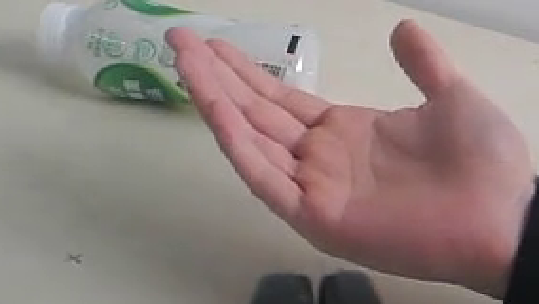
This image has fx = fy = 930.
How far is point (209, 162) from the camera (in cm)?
54.8
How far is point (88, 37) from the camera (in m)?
0.574
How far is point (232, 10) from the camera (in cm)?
72.7
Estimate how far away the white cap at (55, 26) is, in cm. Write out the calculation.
Real size ≈ 3.6 cm
Edge pixels: (43, 58), (64, 5)
Size in the image = √((64 - 43)² + (58 - 5)²) = 57 px
Distance = focal length × real size / size in the image = 930 × 3.6 / 57 = 58.7 cm
